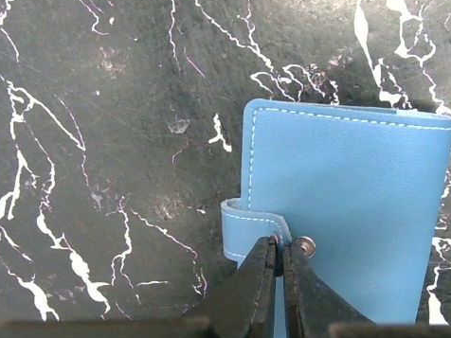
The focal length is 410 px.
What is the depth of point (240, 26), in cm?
15.4
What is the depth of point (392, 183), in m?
0.141
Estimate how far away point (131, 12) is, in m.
0.157
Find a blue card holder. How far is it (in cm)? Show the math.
Position in the image: (341, 181)
Endpoints: (241, 184), (434, 224)
Span in pixels = sqrt((434 - 241)^2 + (224 - 184)^2) = 197 px
Actual span ≈ 7.1 cm
Depth = focal length * actual span / span in pixels = 410 * 7.1 / 197 = 14.8 cm
